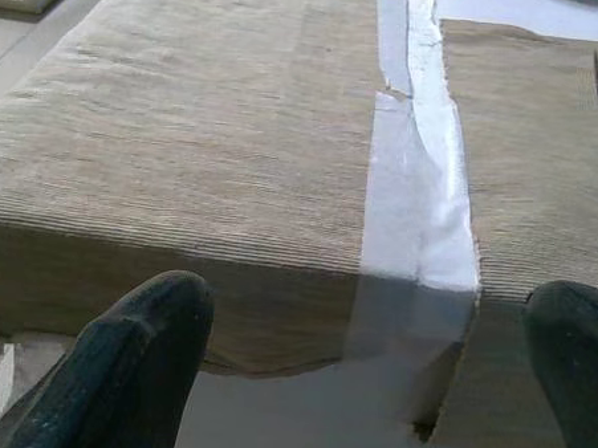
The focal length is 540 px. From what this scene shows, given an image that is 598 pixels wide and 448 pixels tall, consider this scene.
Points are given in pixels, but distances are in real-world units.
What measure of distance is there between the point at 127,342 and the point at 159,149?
183mm

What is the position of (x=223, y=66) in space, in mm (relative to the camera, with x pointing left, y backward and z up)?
(41, -297, 85)

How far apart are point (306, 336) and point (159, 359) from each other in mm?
159

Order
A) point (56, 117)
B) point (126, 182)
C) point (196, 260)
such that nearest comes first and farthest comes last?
point (196, 260) < point (126, 182) < point (56, 117)

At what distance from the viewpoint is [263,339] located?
0.775 ft

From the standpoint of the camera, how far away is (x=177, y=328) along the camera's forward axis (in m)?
0.084

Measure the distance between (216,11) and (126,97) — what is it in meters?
0.109

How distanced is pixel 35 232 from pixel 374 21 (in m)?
0.246

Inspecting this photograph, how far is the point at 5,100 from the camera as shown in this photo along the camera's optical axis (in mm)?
264

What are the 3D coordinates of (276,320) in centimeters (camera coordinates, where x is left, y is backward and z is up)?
(0.9, -22.3, -4.1)

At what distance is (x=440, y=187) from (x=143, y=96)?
152 mm

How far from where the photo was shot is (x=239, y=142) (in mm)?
249

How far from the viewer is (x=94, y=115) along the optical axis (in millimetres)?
257

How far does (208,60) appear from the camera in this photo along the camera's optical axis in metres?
0.301

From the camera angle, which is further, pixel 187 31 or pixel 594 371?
pixel 187 31

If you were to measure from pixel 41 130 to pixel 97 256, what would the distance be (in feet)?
0.246

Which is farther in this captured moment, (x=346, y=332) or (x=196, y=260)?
(x=346, y=332)

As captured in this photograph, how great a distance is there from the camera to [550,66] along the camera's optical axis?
0.323 metres

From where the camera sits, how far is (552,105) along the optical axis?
291 millimetres

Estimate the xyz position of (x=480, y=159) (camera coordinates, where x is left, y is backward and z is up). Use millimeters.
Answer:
(-87, -252, 31)

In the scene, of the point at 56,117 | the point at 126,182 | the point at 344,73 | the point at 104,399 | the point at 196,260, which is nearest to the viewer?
the point at 104,399

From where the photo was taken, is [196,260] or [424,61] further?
[424,61]

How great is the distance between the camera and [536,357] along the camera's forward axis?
0.310 ft
